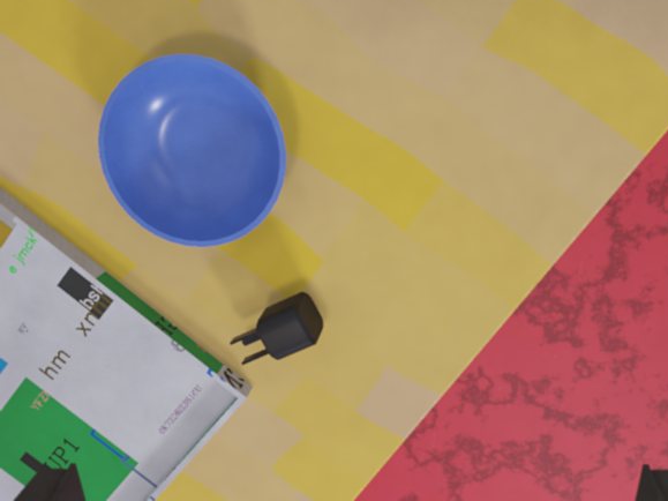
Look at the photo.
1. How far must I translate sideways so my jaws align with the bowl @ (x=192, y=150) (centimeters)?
Left by 9.3 centimeters.
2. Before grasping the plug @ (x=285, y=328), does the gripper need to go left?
Yes.
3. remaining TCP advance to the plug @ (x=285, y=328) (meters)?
0.201 meters.
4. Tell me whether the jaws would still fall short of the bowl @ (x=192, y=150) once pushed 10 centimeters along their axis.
Yes.
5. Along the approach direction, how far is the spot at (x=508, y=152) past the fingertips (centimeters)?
23.4 centimeters.
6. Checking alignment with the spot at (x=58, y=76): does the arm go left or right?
Left.
